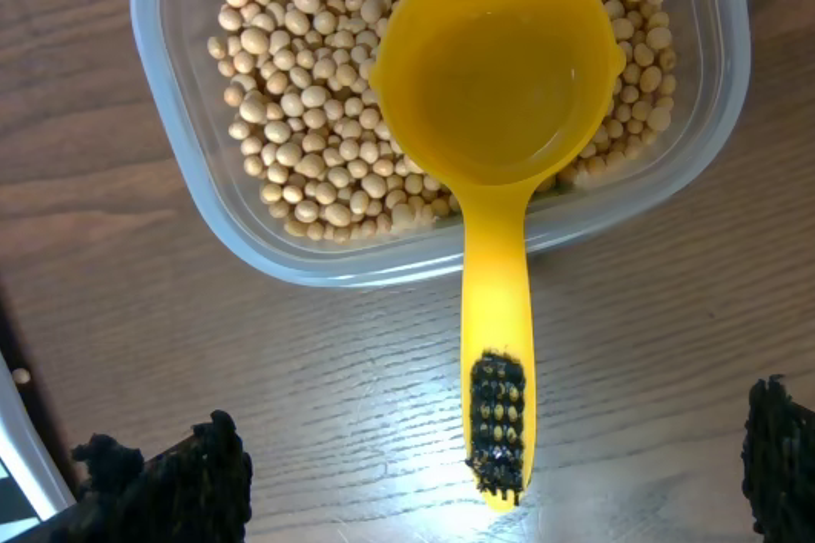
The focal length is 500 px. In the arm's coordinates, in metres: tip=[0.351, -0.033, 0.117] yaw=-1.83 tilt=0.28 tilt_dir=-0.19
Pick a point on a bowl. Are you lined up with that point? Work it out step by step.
Bowl: pixel (175, 25)
Spot straight below the gripper: (484, 371)
Error right in the picture ≈ -0.087 m
Error up in the picture ≈ 0.096 m
Picture right, in the arm's axes = (cos(yaw), sin(yaw)) = (cos(-1.83), sin(-1.83)) = (-0.256, -0.967)
Picture up, in the arm's axes = (-sin(yaw), cos(yaw)) = (0.967, -0.256)
Move = error right × picture right + error up × picture up = -0.087 × (-0.256, -0.967) + 0.096 × (0.967, -0.256) = (0.115, 0.060) m
New position = tip + move = (0.351, -0.033) + (0.115, 0.060) = (0.466, 0.027) m
Length of the move = √(0.115² + 0.060²) = 0.130 m
Lined up (within 0.02 m)? 0.130 ≥ 0.02, so no
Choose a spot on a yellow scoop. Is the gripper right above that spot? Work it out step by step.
Yellow scoop: pixel (496, 71)
Spot straight below the gripper: (484, 371)
Error right in the picture ≈ 0.002 m
Error up in the picture ≈ 0.086 m
Picture right, in the arm's axes = (cos(yaw), sin(yaw)) = (cos(-1.83), sin(-1.83)) = (-0.256, -0.967)
Picture up, in the arm's axes = (-sin(yaw), cos(yaw)) = (0.967, -0.256)
Move = error right × picture right + error up × picture up = 0.002 × (-0.256, -0.967) + 0.086 × (0.967, -0.256) = (0.083, -0.024) m
New position = tip + move = (0.351, -0.033) + (0.083, -0.024) = (0.434, -0.057) m
Length of the move = √(0.083² + (-0.024)²) = 0.086 m
Lined up (within 0.02 m)? 0.086 ≥ 0.02, so no
